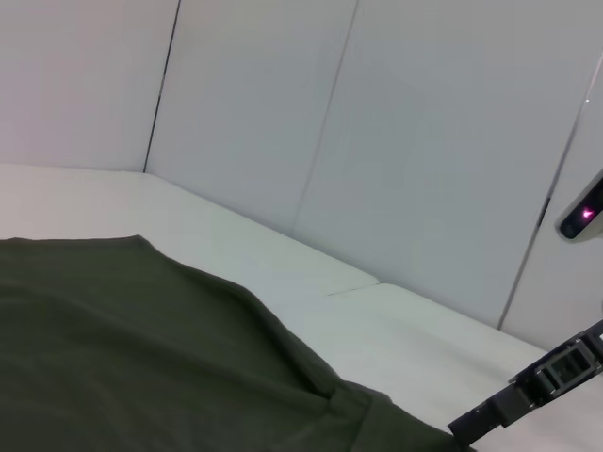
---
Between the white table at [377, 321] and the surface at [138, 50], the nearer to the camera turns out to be the white table at [377, 321].
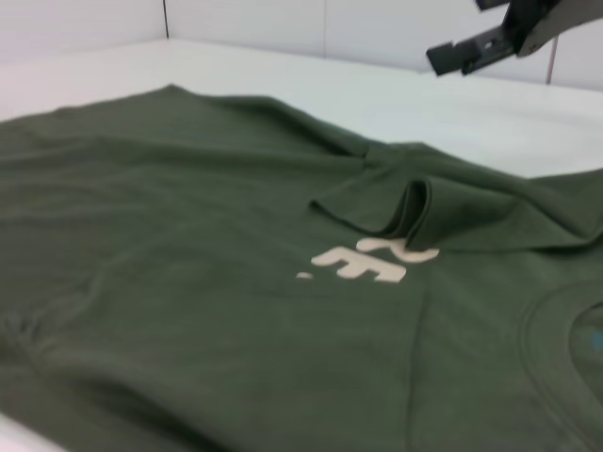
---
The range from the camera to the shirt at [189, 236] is 39 cm.
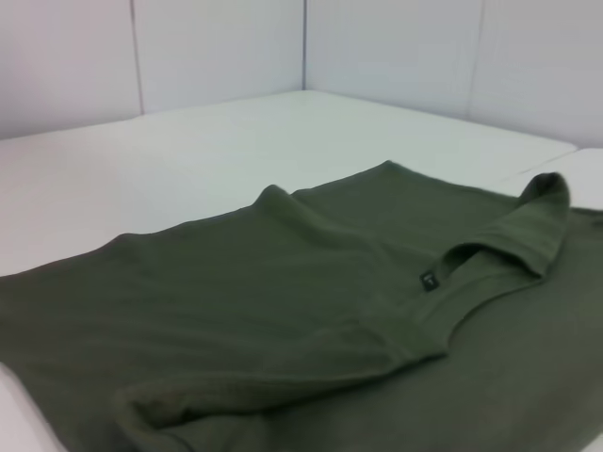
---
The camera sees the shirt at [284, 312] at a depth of 42 cm.
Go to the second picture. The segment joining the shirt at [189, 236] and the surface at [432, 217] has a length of 16 cm.
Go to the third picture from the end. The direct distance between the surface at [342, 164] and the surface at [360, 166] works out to 4 cm.
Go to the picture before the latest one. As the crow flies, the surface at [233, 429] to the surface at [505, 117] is 56 cm.
